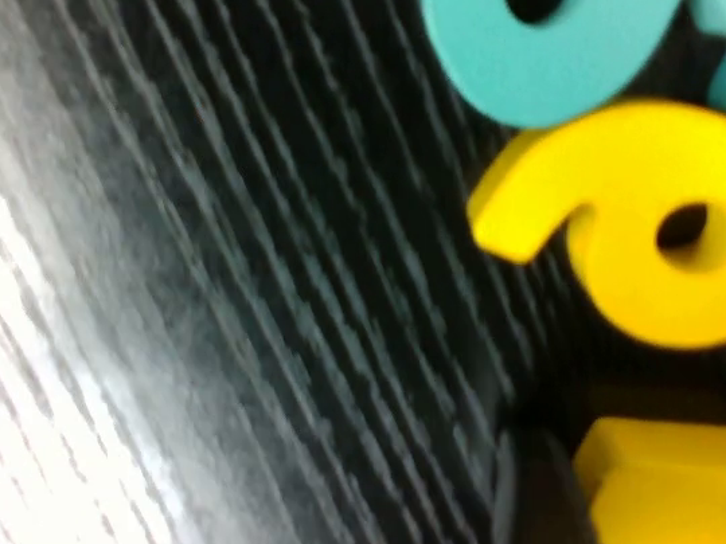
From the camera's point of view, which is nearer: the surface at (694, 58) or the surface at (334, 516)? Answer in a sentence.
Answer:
Weighing the surface at (694, 58) against the surface at (334, 516) for camera distance, the nearer is the surface at (694, 58).
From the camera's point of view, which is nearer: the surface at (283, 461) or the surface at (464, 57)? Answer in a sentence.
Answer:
Weighing the surface at (283, 461) against the surface at (464, 57) for camera distance, the nearer is the surface at (464, 57).
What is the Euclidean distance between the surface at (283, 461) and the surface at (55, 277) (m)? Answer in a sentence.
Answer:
Taking depth into account, the surface at (283, 461) and the surface at (55, 277) are 0.042 metres apart.
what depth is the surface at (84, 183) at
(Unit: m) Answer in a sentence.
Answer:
Measured from the camera, the surface at (84, 183) is 0.107 metres away.
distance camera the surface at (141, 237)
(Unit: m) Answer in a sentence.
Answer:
Along the camera's viewing axis, the surface at (141, 237) is 0.109 metres out.
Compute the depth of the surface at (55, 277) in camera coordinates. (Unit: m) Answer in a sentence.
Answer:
Seen from the camera, the surface at (55, 277) lies at a depth of 0.111 metres.
